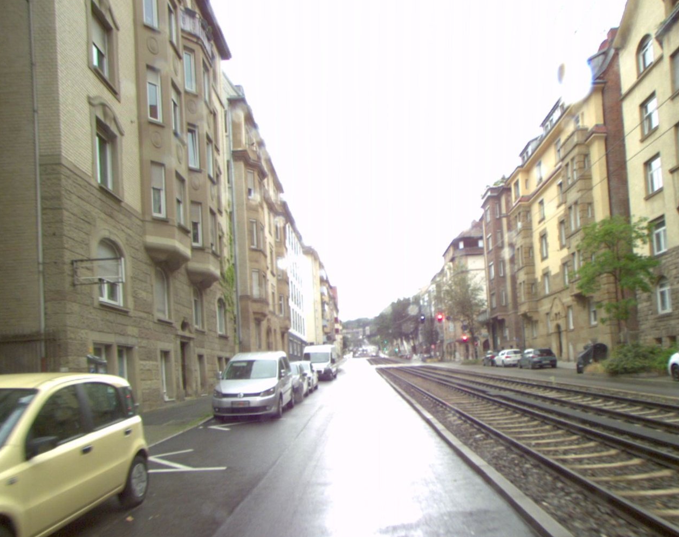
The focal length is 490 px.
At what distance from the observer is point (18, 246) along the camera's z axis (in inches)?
477

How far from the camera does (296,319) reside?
52196mm

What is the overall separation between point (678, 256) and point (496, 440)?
72.3ft

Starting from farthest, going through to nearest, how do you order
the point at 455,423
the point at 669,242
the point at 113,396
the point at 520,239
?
the point at 520,239 > the point at 669,242 > the point at 455,423 > the point at 113,396

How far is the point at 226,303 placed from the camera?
25545mm

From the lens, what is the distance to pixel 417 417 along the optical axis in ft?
40.0

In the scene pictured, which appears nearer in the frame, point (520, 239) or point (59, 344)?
point (59, 344)

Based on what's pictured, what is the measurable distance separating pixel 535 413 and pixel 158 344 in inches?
478

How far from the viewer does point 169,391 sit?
17.4 m

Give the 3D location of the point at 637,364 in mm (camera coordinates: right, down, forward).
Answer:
(12947, 4111, 20270)

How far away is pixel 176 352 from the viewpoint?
18.1 meters

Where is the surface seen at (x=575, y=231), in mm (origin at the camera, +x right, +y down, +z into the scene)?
(16446, -2413, 34430)

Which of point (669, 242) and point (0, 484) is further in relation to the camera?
point (669, 242)

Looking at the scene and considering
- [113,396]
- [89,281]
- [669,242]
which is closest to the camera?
[113,396]

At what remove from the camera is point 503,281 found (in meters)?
53.5

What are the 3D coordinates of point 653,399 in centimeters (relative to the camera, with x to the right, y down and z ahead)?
(817, 336, 1195)

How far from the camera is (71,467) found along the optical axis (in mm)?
4088

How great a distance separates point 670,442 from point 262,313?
90.7ft

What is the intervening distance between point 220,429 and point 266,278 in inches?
917

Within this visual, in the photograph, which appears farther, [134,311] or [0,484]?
[134,311]

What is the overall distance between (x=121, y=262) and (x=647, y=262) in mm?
21574

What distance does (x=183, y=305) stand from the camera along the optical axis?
63.6ft

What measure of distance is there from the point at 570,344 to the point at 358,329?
44116 millimetres
